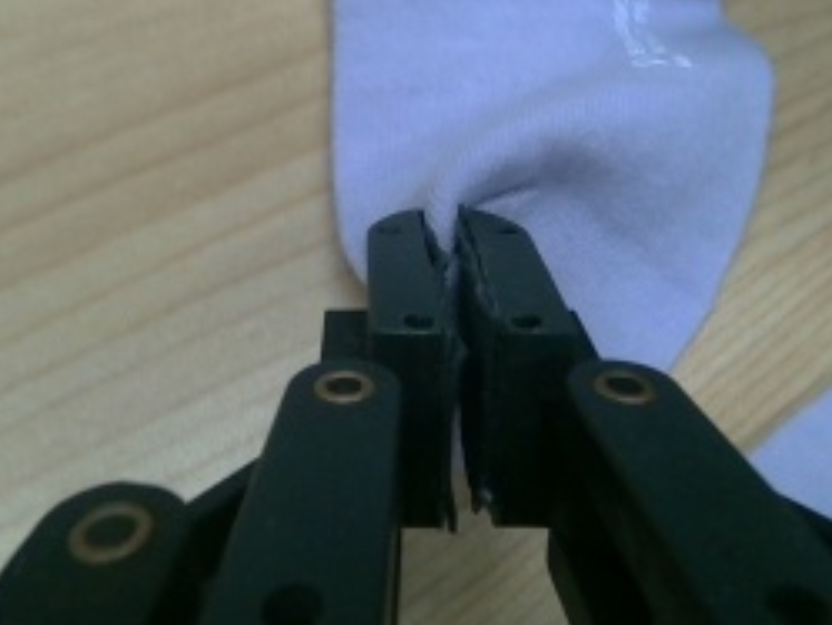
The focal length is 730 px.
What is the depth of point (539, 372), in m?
0.074
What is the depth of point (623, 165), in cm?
11.4
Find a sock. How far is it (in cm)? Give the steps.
Position in the image: (552, 81)
Opposite edges: (335, 98), (770, 98)
Size in pixels = 770 − 335 = 435 px
True size ≈ 8.5 cm
Distance = focal length × true size / size in pixels = 730 × 8.5 / 435 = 14.3 cm
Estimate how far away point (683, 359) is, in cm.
11.5
